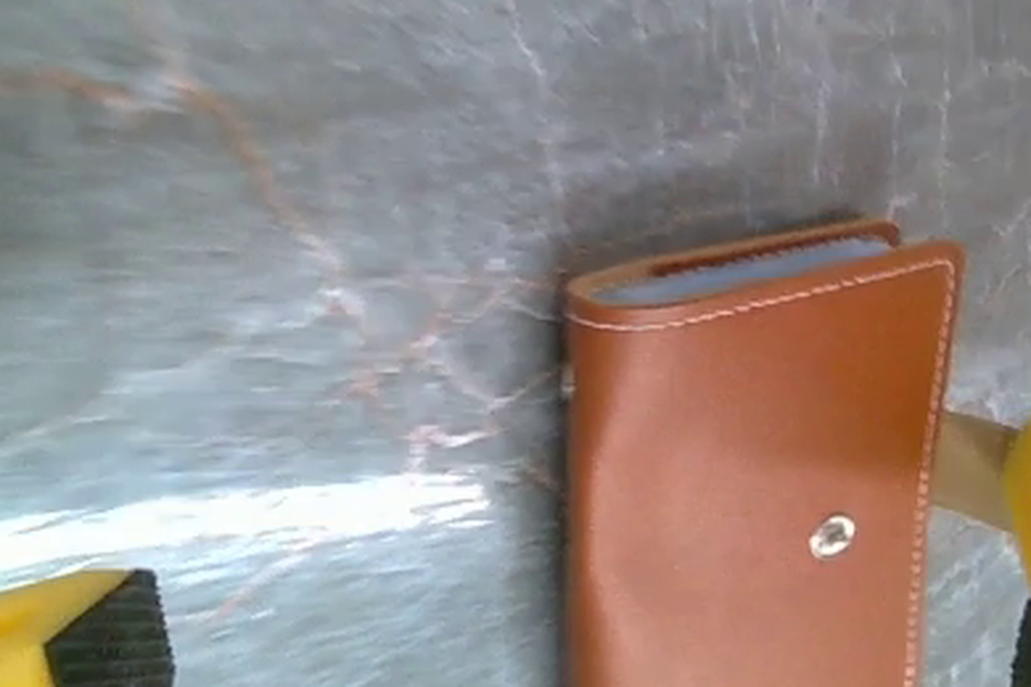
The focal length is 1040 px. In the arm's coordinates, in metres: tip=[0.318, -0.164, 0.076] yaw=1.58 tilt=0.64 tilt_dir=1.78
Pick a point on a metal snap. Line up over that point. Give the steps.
Metal snap: pixel (834, 537)
Spot straight below the gripper: (307, 361)
Gap right in the picture ~ 0.085 m
Gap up in the picture ~ -0.051 m
Picture right, in the arm's axes = (cos(yaw), sin(yaw)) = (cos(1.58), sin(1.58)) = (-0.009, 1.000)
Picture up, in the arm's axes = (-sin(yaw), cos(yaw)) = (-1.000, -0.009)
Move = gap right * picture right + gap up * picture up = 0.085 * (-0.009, 1.000) + (-0.051) * (-1.000, -0.009) = (0.050, 0.085) m
Target = tip + move = (0.318, -0.164) + (0.050, 0.085) = (0.368, -0.079) m
Distance to move = sqrt(0.050**2 + 0.085**2) = 0.099 m
Lined up before moving (within 0.02 m)? 0.099 >= 0.02, so no
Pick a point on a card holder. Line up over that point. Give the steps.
Card holder: pixel (757, 379)
Spot straight below the gripper: (307, 361)
Gap right in the picture ~ 0.065 m
Gap up in the picture ~ -0.014 m
Picture right, in the arm's axes = (cos(yaw), sin(yaw)) = (cos(1.58), sin(1.58)) = (-0.009, 1.000)
Picture up, in the arm's axes = (-sin(yaw), cos(yaw)) = (-1.000, -0.009)
Move = gap right * picture right + gap up * picture up = 0.065 * (-0.009, 1.000) + (-0.014) * (-1.000, -0.009) = (0.013, 0.065) m
Target = tip + move = (0.318, -0.164) + (0.013, 0.065) = (0.331, -0.099) m
Distance to move = sqrt(0.013**2 + 0.065**2) = 0.066 m
Lined up before moving (within 0.02 m)? 0.066 >= 0.02, so no
